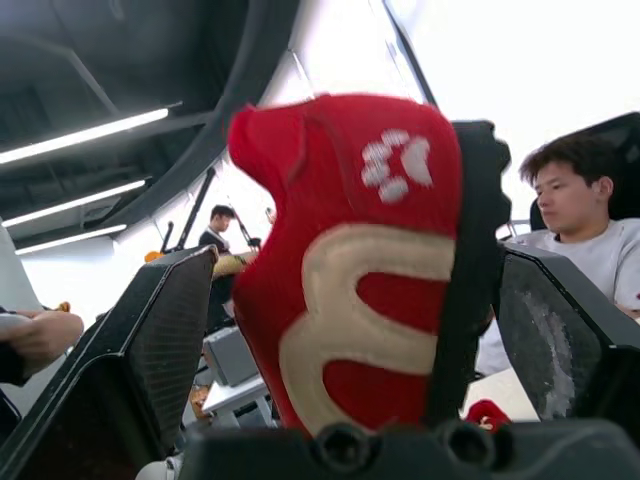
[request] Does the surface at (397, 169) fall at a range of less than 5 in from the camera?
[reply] yes
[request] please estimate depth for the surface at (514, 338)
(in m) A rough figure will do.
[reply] 0.09 m
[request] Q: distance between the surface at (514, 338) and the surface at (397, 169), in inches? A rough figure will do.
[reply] 2 in
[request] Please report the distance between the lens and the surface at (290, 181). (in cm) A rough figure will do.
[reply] 9 cm
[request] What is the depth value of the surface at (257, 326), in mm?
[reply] 98 mm
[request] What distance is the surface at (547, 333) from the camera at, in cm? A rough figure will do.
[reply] 7 cm
